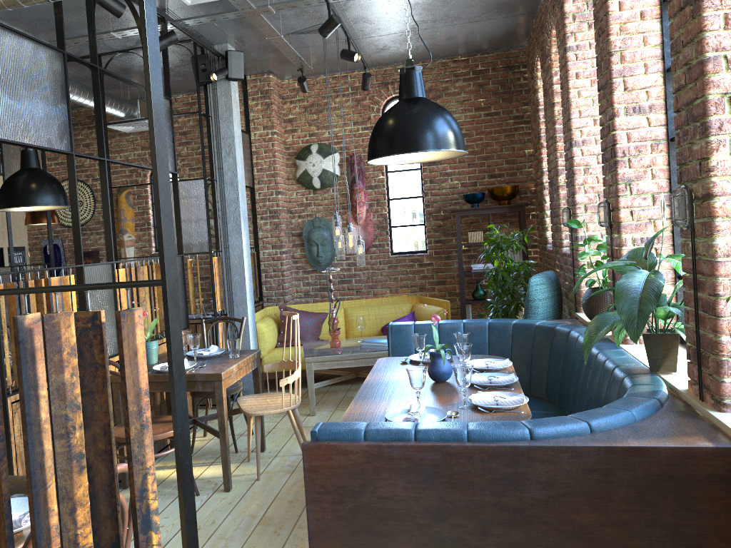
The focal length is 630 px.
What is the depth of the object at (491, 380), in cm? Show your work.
Opposite edges: (471, 380), (518, 380)
True size ~ 24.6 cm
Size in the image = 518 - 471 = 47 px
Distance = focal length * true size / size in the image = 630 * 24.6 / 47 = 329.7 cm
